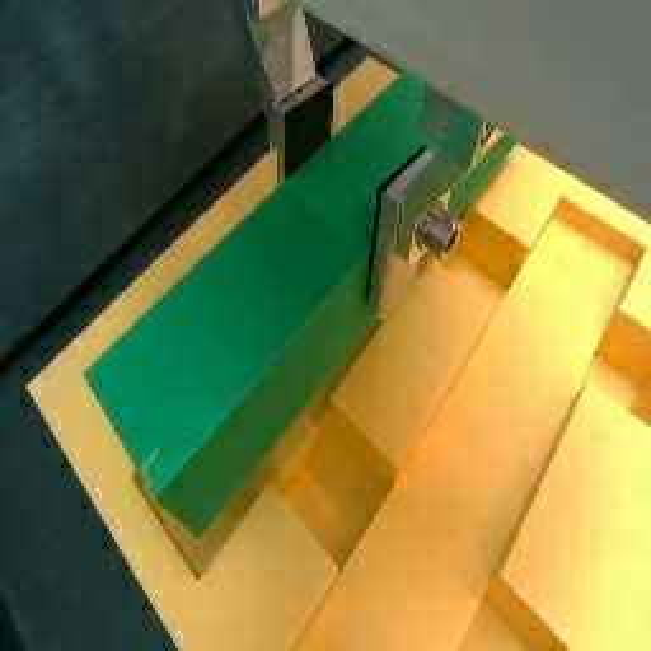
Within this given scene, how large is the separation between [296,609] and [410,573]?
0.132 feet

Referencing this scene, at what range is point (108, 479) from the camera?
0.147 m

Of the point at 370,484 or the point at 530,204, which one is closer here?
the point at 370,484

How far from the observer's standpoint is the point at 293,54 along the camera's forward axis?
5.11 inches

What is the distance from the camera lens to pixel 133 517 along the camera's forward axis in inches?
5.54

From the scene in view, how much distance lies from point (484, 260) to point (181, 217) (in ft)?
0.643

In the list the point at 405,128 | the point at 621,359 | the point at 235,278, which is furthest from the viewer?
the point at 621,359

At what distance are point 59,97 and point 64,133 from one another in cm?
1.6

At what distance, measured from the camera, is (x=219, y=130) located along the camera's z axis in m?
0.291

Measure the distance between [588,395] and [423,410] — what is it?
6.3 cm

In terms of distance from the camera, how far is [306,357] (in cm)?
12.2

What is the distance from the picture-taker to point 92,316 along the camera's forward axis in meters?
0.247

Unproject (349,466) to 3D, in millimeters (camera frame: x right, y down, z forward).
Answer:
(13, 44, 168)

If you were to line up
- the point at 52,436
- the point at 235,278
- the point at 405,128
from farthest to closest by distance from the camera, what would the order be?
1. the point at 52,436
2. the point at 405,128
3. the point at 235,278

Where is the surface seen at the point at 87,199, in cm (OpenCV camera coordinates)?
(-14.4, -6.1, 24.8)

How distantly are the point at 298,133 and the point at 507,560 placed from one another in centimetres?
12.7

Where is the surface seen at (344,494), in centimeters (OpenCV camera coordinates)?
(1.1, 5.1, 16.4)

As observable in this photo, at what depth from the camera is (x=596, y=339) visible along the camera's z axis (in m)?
0.170

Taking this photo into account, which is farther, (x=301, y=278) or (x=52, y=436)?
(x=52, y=436)

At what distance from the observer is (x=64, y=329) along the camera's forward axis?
0.243 metres

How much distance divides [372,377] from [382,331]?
0.017 m

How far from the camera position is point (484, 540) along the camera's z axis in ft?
0.459
